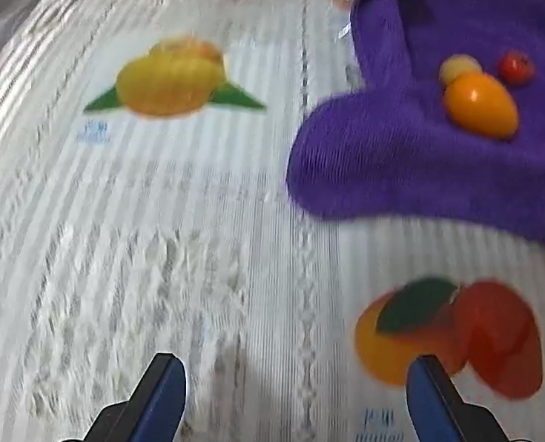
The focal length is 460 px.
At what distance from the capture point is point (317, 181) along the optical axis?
0.177m

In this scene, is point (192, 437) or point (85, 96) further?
point (85, 96)

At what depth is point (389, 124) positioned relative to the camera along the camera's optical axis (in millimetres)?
167

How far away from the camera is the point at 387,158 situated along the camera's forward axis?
171 millimetres

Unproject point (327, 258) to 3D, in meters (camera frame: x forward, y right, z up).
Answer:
(0.174, 0.021, -0.014)

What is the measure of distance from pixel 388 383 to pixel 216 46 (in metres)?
0.192

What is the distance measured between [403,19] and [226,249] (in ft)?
0.632

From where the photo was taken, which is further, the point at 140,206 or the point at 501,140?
the point at 501,140

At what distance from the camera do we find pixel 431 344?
15.7 cm

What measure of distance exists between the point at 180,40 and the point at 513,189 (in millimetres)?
188

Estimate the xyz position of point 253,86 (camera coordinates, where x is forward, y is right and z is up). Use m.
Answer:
(0.224, -0.010, 0.068)

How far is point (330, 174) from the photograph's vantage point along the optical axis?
17.6 cm

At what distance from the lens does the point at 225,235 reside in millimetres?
175

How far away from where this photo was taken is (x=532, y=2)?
286 mm

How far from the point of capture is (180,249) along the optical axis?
169mm

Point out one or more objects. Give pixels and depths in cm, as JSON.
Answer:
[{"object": "small red fruit", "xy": [516, 68], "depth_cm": 23.8}, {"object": "table", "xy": [67, 266], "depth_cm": 16.0}, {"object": "purple towel", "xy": [416, 148], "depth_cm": 16.8}]

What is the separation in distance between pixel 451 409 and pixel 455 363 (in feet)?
0.255

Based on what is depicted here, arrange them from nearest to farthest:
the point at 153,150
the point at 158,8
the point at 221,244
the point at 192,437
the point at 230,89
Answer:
1. the point at 192,437
2. the point at 221,244
3. the point at 153,150
4. the point at 230,89
5. the point at 158,8
